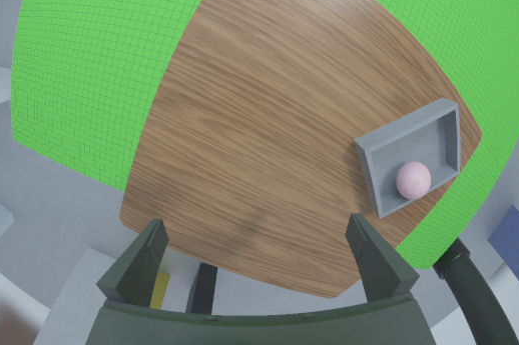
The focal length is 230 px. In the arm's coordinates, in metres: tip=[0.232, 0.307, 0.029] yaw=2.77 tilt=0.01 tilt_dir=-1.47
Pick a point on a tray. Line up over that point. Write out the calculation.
Tray: at (415, 146)
Where the gripper would land: (255, 152)
Gap right in the image ≈ 0.186 m
Gap up in the image ≈ 0.006 m
Image right, in the arm's axes = (cos(yaw), sin(yaw)) = (cos(2.77), sin(2.77)) = (-0.932, 0.363)
Image up, in the arm's axes = (-sin(yaw), cos(yaw)) = (-0.363, -0.932)
Move = gap right · image right + gap up · image up = 0.186 · (-0.932, 0.363) + 0.006 · (-0.363, -0.932) = (-0.176, 0.062) m
New position = tip + move = (0.232, 0.307) + (-0.176, 0.062) = (0.056, 0.369) m
Distance to move = √((-0.176)² + 0.062²) = 0.187 m
Lined up before moving (within 0.02 m)? 0.187 ≥ 0.02, so no
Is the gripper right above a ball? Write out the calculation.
Ball: at (413, 180)
Where the gripper would land: (255, 152)
Gap right in the image ≈ 0.165 m
Gap up in the image ≈ -0.017 m
Image right, in the arm's axes = (cos(yaw), sin(yaw)) = (cos(2.77), sin(2.77)) = (-0.932, 0.363)
Image up, in the arm's axes = (-sin(yaw), cos(yaw)) = (-0.363, -0.932)
Move = gap right · image right + gap up · image up = 0.165 · (-0.932, 0.363) + (-0.017) · (-0.363, -0.932) = (-0.148, 0.076) m
New position = tip + move = (0.232, 0.307) + (-0.148, 0.076) = (0.084, 0.383) m
Distance to move = √((-0.148)² + 0.076²) = 0.166 m
Lined up (within 0.02 m)? 0.166 ≥ 0.02, so no
